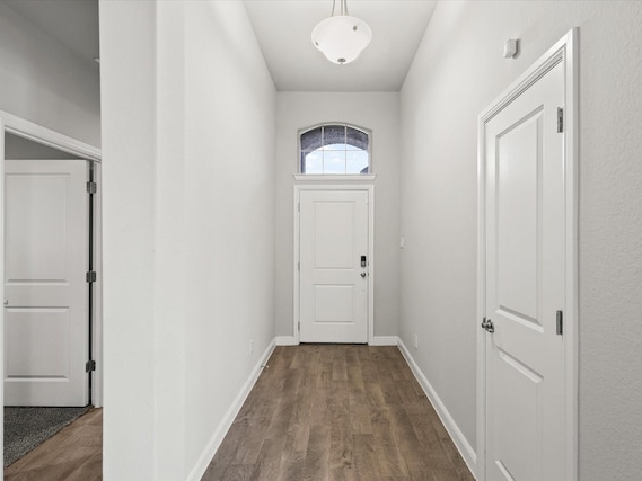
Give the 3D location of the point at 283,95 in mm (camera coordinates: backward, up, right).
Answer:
(-4737, 1796, -454)

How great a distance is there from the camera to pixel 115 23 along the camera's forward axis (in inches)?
60.9

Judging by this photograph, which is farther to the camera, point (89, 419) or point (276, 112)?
point (276, 112)

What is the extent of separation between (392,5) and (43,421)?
4027 millimetres

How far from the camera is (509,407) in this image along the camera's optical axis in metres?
1.71

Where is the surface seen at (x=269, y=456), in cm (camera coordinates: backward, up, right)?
(-226, -127, -30)

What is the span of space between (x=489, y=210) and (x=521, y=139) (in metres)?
0.44

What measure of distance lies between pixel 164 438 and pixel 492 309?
161 centimetres

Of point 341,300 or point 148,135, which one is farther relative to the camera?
point 341,300

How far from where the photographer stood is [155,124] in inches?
60.5

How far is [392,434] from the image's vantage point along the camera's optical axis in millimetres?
2497

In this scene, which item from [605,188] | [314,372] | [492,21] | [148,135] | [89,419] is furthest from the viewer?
[314,372]

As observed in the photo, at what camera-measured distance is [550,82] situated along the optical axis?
135 cm

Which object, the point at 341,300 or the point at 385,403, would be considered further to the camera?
the point at 341,300

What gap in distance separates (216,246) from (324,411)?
4.89 feet

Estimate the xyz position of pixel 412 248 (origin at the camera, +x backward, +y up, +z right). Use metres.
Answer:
(-3.86, -0.08, 0.93)

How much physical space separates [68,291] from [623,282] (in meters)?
3.43

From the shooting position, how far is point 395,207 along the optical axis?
4.66m

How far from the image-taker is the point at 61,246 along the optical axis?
3029 mm

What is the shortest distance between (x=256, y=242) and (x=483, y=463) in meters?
2.48

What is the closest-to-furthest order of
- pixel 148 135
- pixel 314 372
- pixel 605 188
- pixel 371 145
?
pixel 605 188 → pixel 148 135 → pixel 314 372 → pixel 371 145

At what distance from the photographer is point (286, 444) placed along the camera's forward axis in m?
2.39

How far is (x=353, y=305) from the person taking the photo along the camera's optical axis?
473cm
